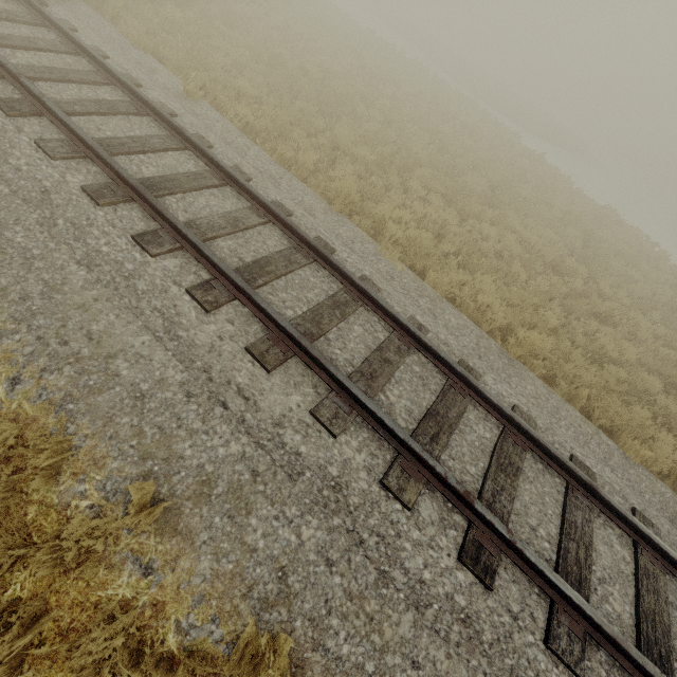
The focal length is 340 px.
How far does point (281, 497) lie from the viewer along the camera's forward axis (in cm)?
309

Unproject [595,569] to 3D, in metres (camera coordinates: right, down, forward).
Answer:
(2.86, 2.58, 3.77)

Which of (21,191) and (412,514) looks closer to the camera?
(412,514)

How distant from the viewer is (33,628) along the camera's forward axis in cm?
232

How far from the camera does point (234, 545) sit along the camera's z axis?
2.74m

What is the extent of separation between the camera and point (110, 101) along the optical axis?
5.55 meters

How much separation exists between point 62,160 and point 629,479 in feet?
30.4

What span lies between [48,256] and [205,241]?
65.3 inches

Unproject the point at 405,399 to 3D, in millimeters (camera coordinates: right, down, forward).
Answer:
(835, 756, 4207)

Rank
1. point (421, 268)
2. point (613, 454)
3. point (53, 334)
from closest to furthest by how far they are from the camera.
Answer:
1. point (53, 334)
2. point (613, 454)
3. point (421, 268)

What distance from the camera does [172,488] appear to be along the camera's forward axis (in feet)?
9.25

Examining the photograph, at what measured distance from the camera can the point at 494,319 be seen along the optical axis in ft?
22.5

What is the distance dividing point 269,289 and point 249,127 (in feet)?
18.1

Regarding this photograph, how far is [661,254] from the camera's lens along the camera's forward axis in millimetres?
17703

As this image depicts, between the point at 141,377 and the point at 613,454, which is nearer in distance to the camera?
the point at 141,377

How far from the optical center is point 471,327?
240 inches

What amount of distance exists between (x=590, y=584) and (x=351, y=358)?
3.50 meters

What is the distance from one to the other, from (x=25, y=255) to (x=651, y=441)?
9.90 meters

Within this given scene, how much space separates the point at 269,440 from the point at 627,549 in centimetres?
457

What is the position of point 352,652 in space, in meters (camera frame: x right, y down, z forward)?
(0.11, 2.43, 2.62)

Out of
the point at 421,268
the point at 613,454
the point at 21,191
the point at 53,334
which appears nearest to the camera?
the point at 53,334

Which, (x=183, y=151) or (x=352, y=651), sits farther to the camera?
(x=183, y=151)

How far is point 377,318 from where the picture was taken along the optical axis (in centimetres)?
493
